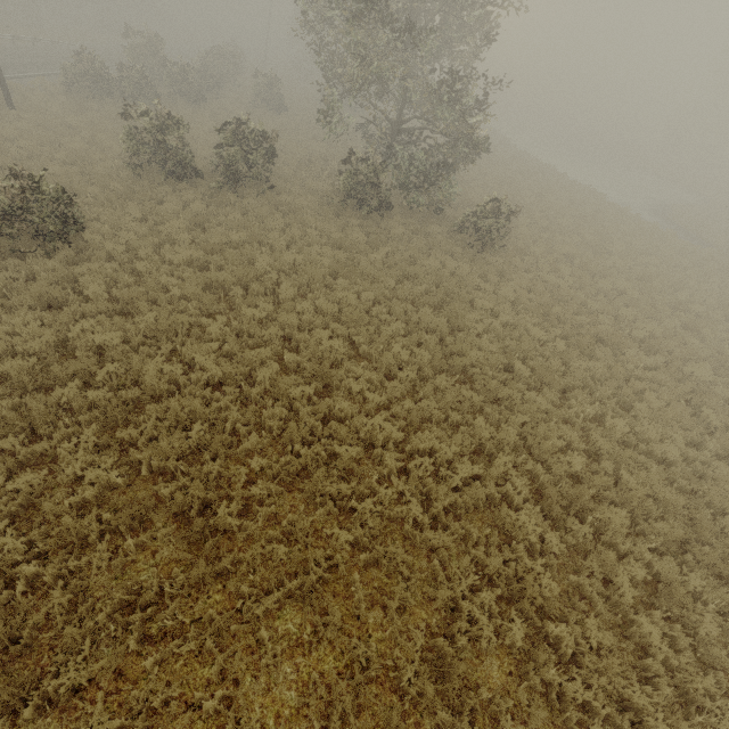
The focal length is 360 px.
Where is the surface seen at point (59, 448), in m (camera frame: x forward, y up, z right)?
(6.68, -1.53, -5.58)

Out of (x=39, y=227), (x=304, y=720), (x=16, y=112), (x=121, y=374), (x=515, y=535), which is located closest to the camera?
(x=304, y=720)

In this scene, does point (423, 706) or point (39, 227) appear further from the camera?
point (39, 227)

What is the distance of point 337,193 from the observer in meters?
18.8

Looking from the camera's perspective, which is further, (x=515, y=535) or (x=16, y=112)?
(x=16, y=112)

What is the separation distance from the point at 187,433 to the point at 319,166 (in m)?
19.2

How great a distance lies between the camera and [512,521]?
6797 millimetres

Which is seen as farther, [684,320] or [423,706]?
[684,320]

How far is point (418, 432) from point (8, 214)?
1187 cm

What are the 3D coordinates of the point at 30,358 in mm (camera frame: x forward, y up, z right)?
(8000, 138, -7338)

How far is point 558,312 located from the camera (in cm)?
1355

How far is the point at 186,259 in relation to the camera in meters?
11.3

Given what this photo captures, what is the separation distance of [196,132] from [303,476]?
22551 millimetres

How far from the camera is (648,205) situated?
3322 centimetres

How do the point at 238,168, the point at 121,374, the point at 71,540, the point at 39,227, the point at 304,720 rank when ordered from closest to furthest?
the point at 304,720, the point at 71,540, the point at 121,374, the point at 39,227, the point at 238,168

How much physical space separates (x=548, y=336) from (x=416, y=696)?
10.7 metres

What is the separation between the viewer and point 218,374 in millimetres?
8203

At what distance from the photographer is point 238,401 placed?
7973 millimetres

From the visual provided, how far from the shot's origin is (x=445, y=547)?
6.74 meters

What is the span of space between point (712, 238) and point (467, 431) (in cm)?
3196

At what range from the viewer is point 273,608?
5.48 metres
